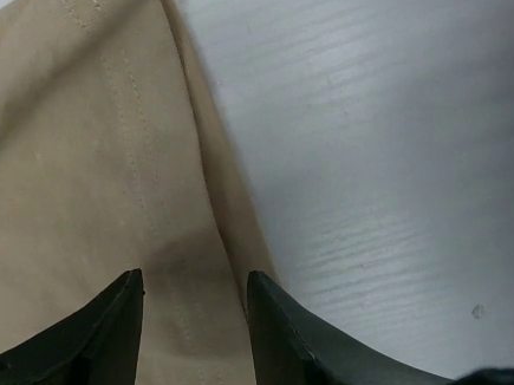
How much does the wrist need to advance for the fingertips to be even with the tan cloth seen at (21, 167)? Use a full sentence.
Along where the gripper points, the separation between its tips and the tan cloth seen at (21, 167) is 3.2 cm.
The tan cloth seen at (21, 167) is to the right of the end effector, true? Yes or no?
no
